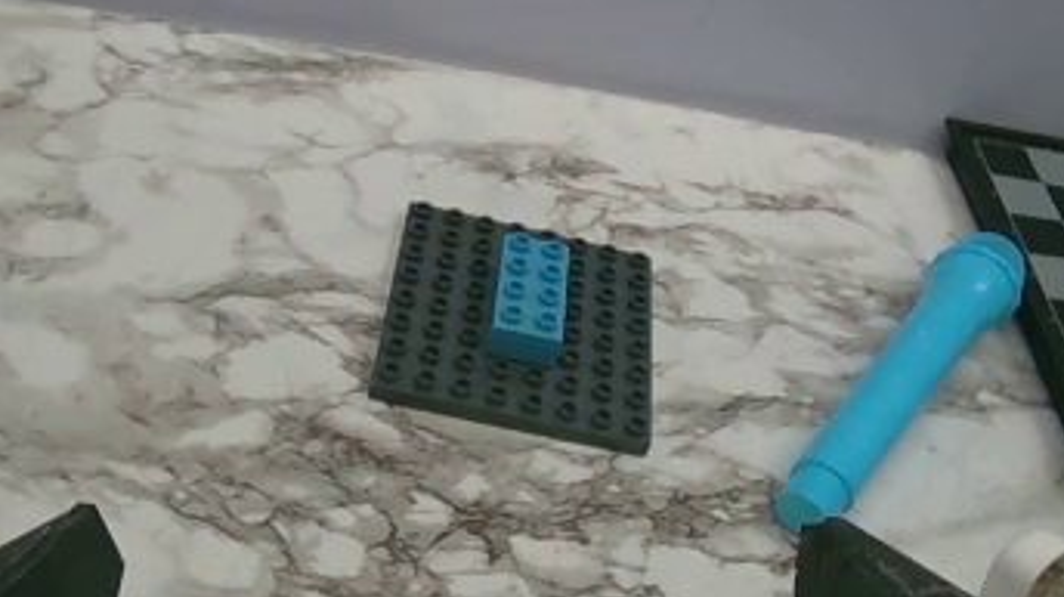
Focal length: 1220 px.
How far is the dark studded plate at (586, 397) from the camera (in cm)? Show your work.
Actual size: about 12.6 cm
Edges: (391, 299), (651, 355)
Size in the image = sqrt((651 - 391)^2 + (355 - 299)^2) = 266 px
Distance from the camera = focal length * actual size / size in the image = 1220 * 12.6 / 266 = 57.8 cm
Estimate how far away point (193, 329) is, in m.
0.540
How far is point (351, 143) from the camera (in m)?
0.648
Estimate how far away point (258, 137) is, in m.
0.635
